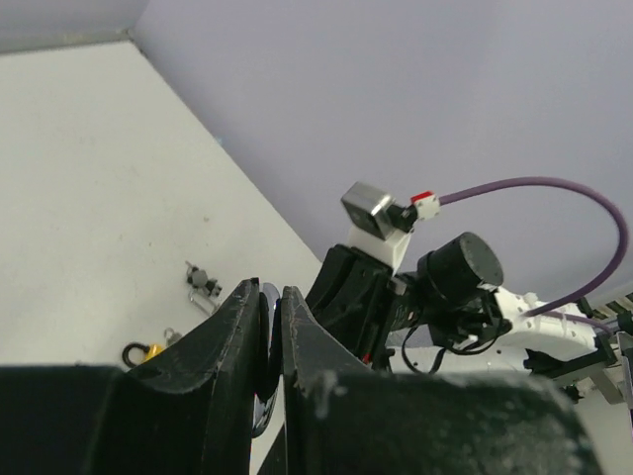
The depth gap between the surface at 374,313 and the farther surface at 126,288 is 0.200 metres.
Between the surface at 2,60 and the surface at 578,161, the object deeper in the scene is the surface at 578,161.
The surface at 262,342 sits 0.121 metres from the camera.
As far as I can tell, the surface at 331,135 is 0.849 metres from the camera.
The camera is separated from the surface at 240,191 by 0.849 metres.
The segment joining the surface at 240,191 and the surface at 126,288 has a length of 0.342 metres.
